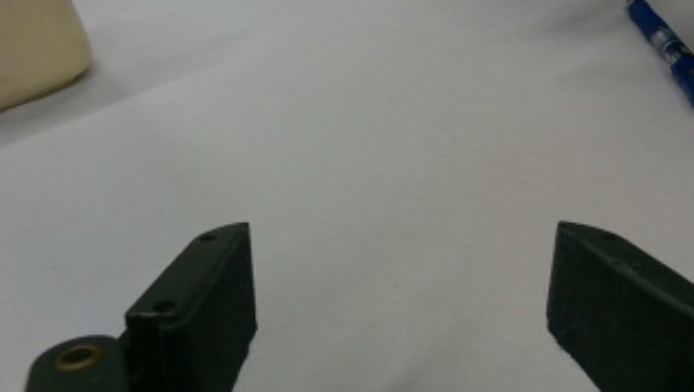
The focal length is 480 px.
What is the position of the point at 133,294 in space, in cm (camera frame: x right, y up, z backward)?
(-7.9, -3.6, -17.7)

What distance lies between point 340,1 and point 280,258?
9.31 inches

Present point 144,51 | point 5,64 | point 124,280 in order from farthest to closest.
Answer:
1. point 144,51
2. point 5,64
3. point 124,280

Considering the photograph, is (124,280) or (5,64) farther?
(5,64)

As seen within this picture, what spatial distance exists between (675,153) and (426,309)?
0.156m

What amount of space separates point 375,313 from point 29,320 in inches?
4.84

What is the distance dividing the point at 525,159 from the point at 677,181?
6.8cm

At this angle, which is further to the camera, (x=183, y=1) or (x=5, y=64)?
(x=183, y=1)

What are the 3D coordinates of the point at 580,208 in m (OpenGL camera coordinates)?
(0.101, -0.005, -0.202)

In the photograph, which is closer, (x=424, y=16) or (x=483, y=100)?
(x=483, y=100)

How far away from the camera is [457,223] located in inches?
7.79

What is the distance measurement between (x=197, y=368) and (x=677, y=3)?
1.377 ft

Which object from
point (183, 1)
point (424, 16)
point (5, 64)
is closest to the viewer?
point (5, 64)

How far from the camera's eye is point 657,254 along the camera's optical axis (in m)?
0.183

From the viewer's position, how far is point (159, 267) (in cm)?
18.6

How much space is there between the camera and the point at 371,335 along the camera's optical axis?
0.162m

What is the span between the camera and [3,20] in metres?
0.235

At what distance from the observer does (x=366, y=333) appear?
0.162 meters

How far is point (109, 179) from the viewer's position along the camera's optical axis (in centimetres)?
22.2

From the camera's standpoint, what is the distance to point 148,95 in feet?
0.890

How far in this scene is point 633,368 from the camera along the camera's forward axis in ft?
0.248

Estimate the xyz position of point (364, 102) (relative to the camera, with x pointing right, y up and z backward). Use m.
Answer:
(0.010, 0.050, -0.262)

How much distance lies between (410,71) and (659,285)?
0.229m
